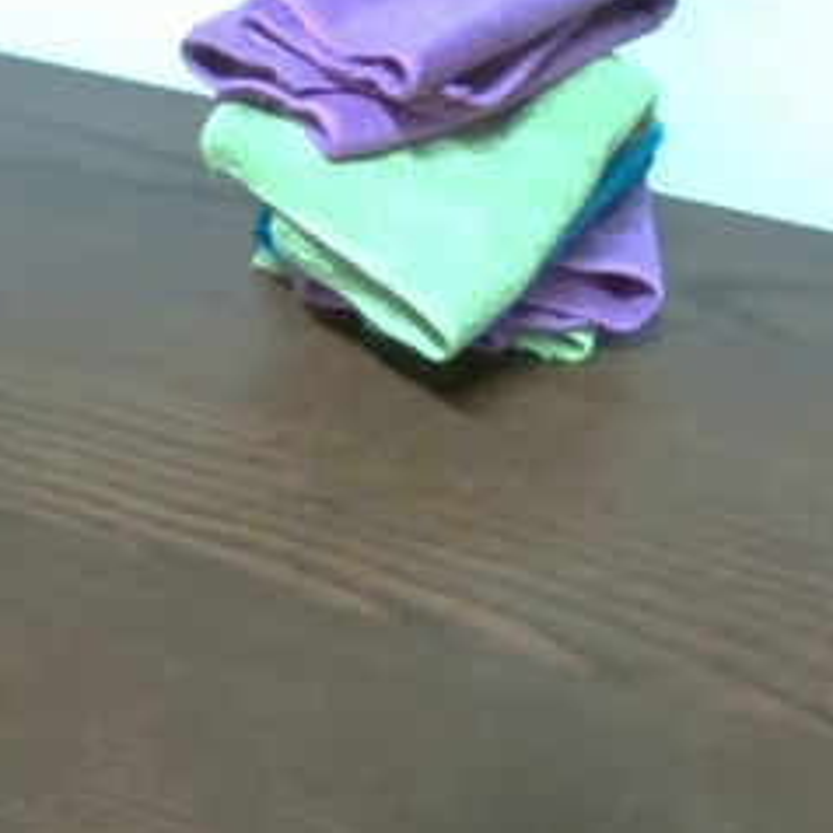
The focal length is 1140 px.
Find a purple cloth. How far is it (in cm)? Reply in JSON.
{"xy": [390, 47], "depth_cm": 36.0}
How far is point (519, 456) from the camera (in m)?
0.40
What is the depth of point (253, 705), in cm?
30.5
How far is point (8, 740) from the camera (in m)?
0.29
